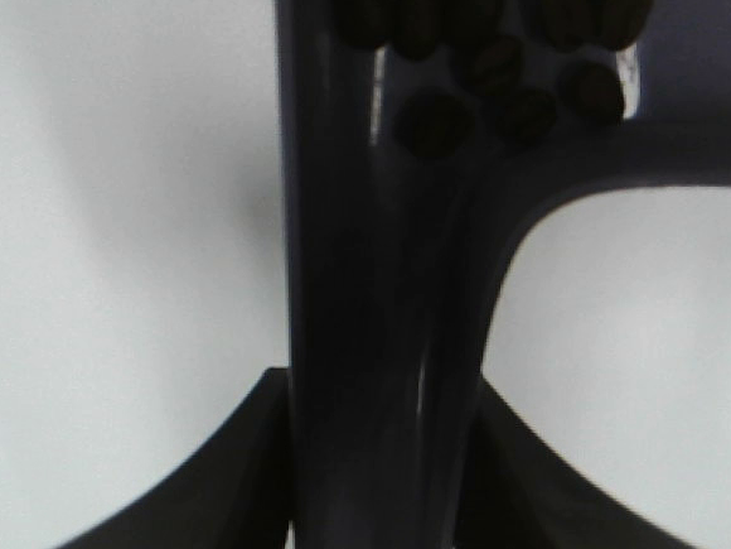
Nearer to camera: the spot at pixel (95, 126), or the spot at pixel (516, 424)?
the spot at pixel (516, 424)

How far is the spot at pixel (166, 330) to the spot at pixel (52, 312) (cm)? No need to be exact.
3 cm

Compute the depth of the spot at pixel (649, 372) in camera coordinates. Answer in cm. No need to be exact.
19 cm

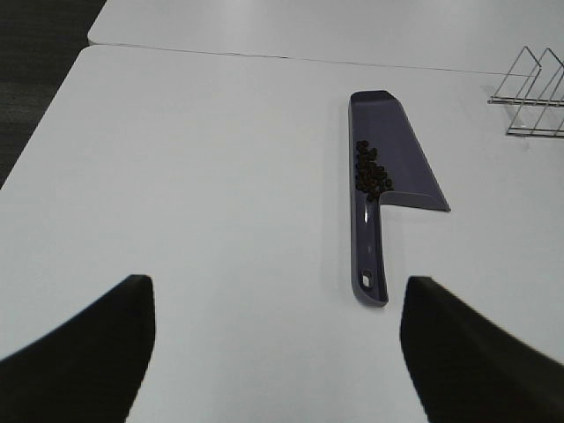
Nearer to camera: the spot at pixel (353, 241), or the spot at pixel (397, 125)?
the spot at pixel (353, 241)

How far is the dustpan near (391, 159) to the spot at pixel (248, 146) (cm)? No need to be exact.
18 cm

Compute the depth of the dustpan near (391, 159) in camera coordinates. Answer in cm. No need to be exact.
53 cm

